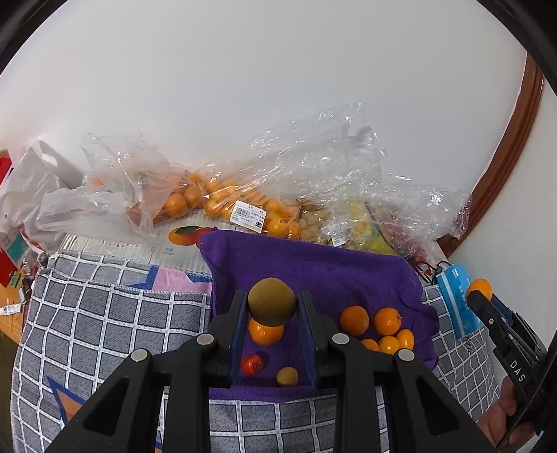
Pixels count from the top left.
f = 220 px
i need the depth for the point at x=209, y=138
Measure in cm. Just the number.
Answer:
35.2
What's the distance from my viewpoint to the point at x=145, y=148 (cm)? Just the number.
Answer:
23.2
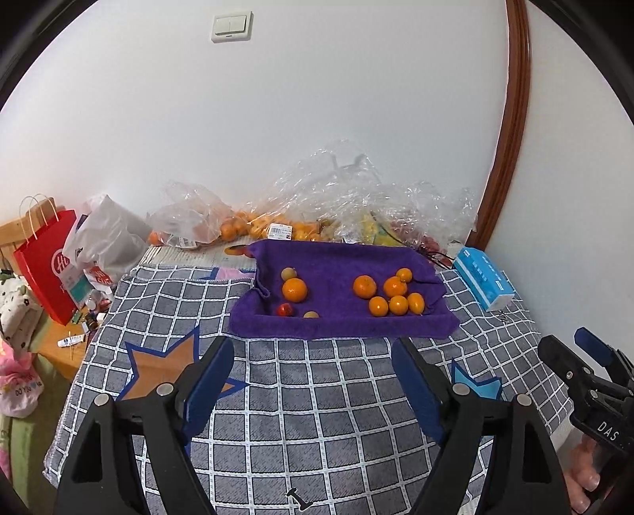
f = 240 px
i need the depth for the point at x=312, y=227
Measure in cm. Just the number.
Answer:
54.6
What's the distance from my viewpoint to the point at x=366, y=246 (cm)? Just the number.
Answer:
50.9
